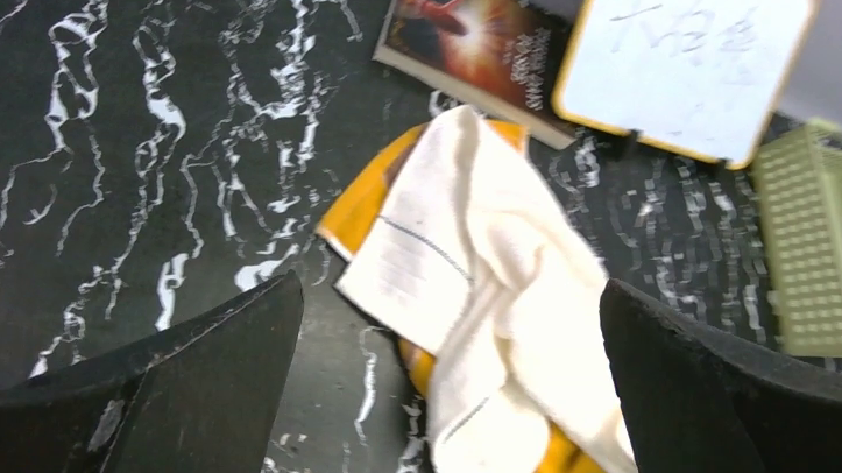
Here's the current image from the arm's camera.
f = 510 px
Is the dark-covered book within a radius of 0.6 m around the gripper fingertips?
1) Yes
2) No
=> 1) Yes
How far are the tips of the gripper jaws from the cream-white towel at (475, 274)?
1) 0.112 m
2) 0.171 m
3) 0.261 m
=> 3) 0.261 m
